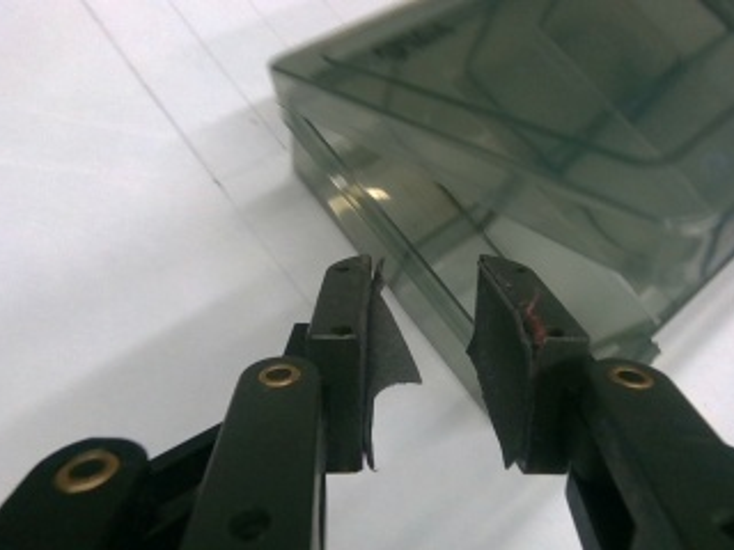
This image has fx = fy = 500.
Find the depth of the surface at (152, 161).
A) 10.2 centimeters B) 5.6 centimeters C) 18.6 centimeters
C
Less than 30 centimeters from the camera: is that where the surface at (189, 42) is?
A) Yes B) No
A
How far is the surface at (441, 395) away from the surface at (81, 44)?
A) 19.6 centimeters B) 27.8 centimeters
A
